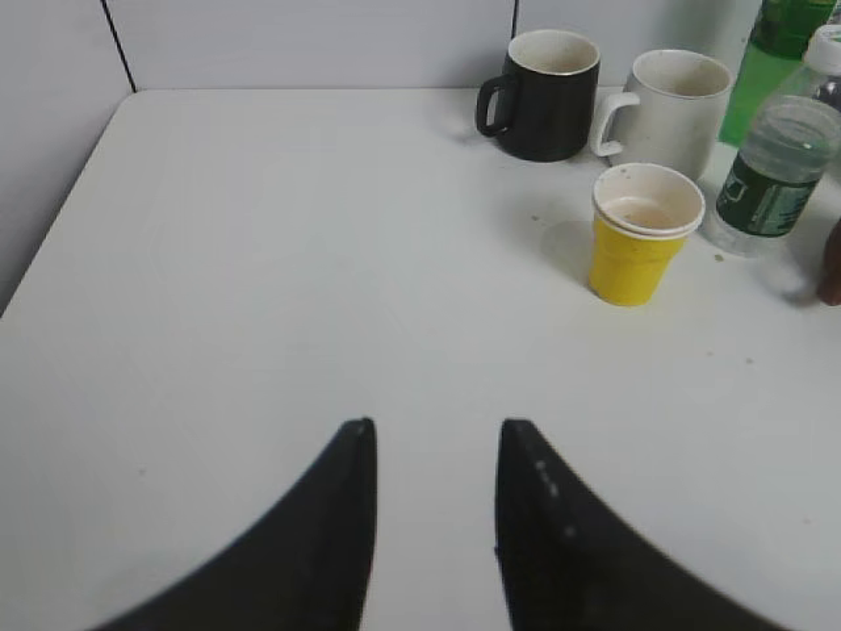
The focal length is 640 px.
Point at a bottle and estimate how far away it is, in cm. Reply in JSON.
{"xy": [793, 141], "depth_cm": 44.6}
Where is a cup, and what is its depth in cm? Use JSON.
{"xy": [666, 115], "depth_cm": 52.9}
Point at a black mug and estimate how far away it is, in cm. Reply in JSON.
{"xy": [547, 82], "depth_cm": 54.8}
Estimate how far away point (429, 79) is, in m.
0.685
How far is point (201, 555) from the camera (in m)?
0.345
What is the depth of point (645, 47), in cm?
67.3
